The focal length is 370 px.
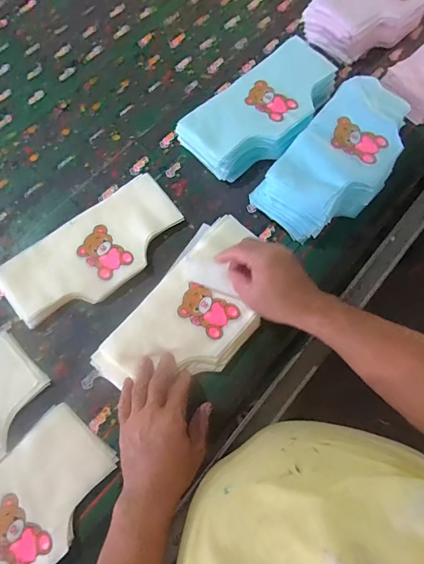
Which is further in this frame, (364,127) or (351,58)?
(351,58)

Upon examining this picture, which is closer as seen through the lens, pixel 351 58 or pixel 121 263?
pixel 121 263

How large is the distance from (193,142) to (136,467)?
49.3cm

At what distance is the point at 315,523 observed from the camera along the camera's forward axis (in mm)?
283

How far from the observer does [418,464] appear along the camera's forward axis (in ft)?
1.175

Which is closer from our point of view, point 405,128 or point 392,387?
point 392,387

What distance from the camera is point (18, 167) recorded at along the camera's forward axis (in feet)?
2.124

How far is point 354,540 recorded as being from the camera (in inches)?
10.21

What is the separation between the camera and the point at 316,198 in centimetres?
55.7

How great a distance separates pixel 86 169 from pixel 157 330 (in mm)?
334

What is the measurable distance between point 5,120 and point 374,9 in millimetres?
718

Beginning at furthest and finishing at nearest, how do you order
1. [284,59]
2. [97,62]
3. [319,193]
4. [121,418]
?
[97,62] > [284,59] > [319,193] > [121,418]

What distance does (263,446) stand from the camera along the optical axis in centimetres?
39.9

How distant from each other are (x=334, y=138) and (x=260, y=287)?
306 mm

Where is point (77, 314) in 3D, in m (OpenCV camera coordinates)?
(-0.205, 0.050, 0.553)

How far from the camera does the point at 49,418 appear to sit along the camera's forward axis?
493mm

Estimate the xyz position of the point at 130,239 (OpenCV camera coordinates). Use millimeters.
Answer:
(-130, -67, 580)

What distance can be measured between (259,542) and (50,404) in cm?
33.9

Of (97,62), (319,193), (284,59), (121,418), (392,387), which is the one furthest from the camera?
(97,62)

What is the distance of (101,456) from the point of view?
481 millimetres

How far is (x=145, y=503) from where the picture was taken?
39.2 cm

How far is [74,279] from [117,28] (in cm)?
57.3

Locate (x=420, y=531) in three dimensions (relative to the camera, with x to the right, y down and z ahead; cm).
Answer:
(14.1, 16.9, 24.5)
